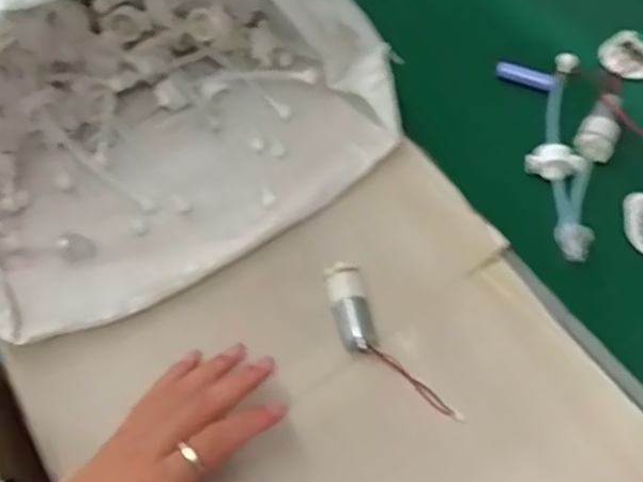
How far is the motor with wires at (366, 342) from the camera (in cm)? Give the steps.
Endpoints: (341, 261), (451, 418)
Physical size ≈ 12.8 cm
Apparent size = √((451 - 341)² + (418 - 261)²) = 192 px
Focal length ≈ 690 px
Depth = focal length × physical size / apparent size = 690 × 12.8 / 192 = 46.0 cm
